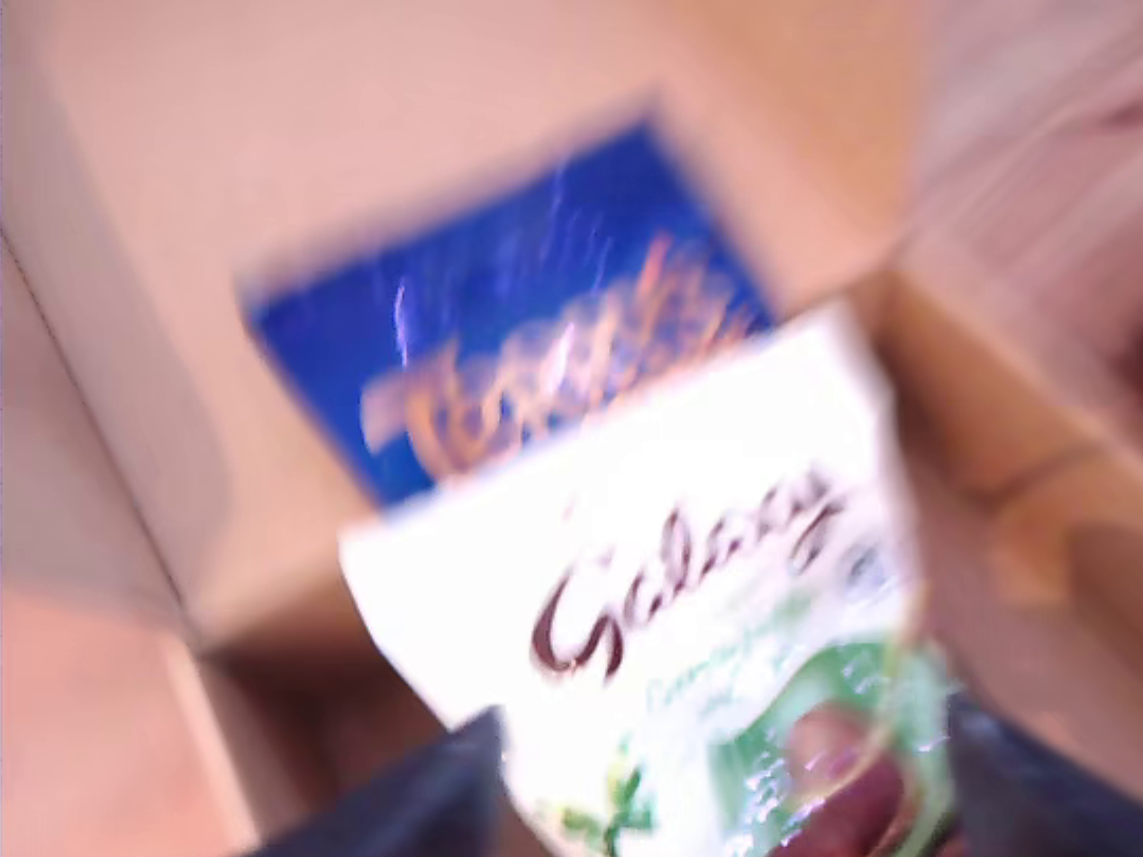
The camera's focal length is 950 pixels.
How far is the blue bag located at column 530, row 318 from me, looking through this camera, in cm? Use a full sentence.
In this image, the depth of the blue bag located at column 530, row 318 is roughly 21.6 centimeters.
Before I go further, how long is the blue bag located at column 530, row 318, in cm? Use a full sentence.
In the real world, the longest dimension of the blue bag located at column 530, row 318 is about 10.4 centimeters.
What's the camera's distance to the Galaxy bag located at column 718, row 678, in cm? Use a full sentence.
Measured from the camera, the Galaxy bag located at column 718, row 678 is 20.2 centimeters away.
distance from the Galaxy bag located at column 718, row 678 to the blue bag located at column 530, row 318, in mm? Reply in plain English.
Straight-line distance, the Galaxy bag located at column 718, row 678 to the blue bag located at column 530, row 318: 91 millimeters.
